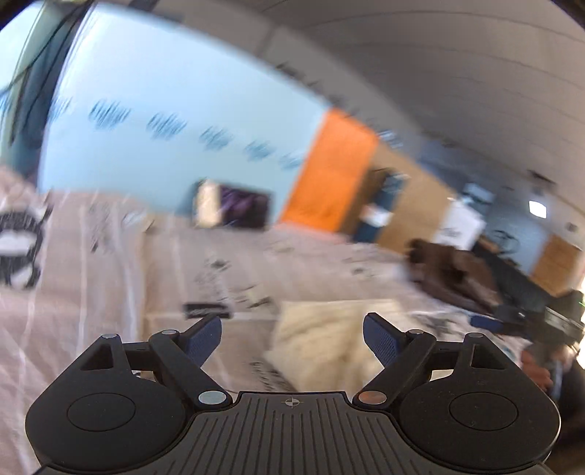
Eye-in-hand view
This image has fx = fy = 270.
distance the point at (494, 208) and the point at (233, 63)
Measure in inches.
~263.3 in

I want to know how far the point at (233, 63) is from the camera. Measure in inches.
~12.8 in

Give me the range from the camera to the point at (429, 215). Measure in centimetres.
~83.2 cm

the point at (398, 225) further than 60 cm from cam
yes

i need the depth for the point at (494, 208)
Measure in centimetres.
~499.1 cm

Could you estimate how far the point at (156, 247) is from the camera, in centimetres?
~27.8 cm

